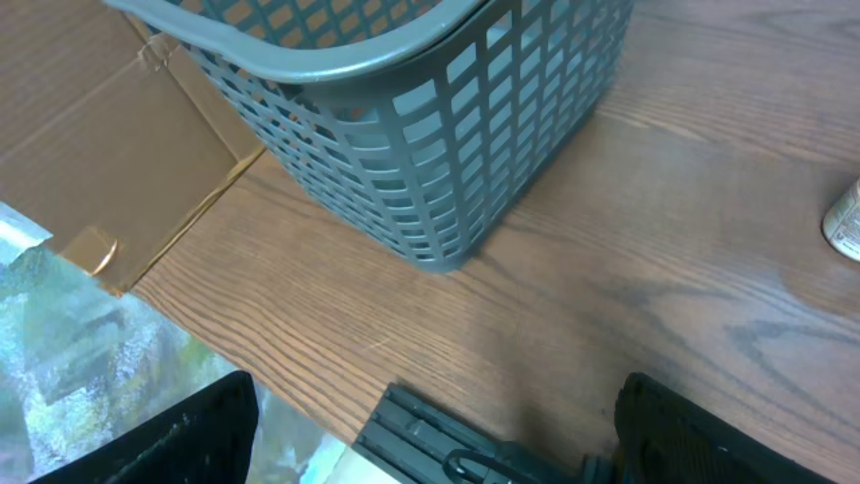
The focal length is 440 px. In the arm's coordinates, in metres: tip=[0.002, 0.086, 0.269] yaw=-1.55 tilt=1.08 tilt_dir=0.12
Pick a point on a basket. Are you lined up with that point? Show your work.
Basket: pixel (413, 100)
Spot straight below the gripper: below the picture
Gap right in the picture: about -0.019 m
Gap up in the picture: about 0.168 m
Picture right, in the arm's axes = (cos(yaw), sin(yaw)) = (cos(-1.55), sin(-1.55)) = (0.021, -1.000)
Picture up, in the arm's axes = (-sin(yaw), cos(yaw)) = (1.000, 0.021)
Move = gap right * picture right + gap up * picture up = -0.019 * (0.021, -1.000) + 0.168 * (1.000, 0.021) = (0.168, 0.023) m
Goal = tip + move = (0.002, 0.086) + (0.168, 0.023) = (0.170, 0.109) m
Distance to move = sqrt(0.168^2 + 0.023^2) = 0.170 m
Lined up (within 0.02 m)? 0.170 >= 0.02, so no
